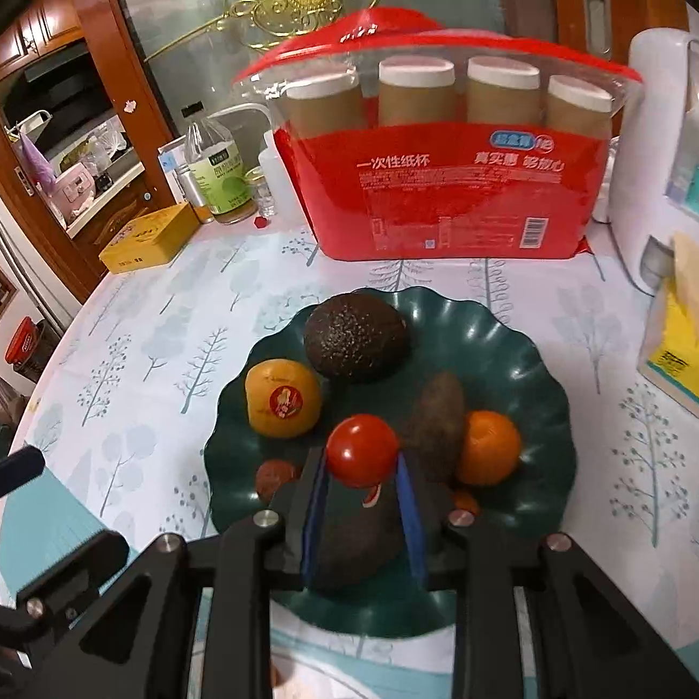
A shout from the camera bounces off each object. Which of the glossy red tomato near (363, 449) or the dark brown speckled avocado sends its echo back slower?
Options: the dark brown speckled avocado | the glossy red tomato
the dark brown speckled avocado

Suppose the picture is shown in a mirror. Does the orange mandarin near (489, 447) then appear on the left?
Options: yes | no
yes

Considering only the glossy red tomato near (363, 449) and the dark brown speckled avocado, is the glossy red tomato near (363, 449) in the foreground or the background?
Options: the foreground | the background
the foreground

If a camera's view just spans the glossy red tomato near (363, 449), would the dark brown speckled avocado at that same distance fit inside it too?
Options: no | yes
no

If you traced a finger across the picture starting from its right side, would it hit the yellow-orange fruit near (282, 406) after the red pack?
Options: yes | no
yes

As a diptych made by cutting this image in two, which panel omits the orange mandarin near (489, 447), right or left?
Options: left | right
left

